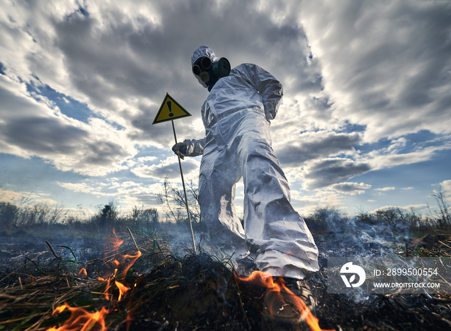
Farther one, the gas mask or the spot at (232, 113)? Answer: the gas mask
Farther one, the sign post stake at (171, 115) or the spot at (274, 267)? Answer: the sign post stake at (171, 115)
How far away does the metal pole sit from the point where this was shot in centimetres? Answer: ~153 centimeters
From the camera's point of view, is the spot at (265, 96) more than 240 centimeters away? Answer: no
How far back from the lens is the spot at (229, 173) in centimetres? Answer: ~135 centimeters
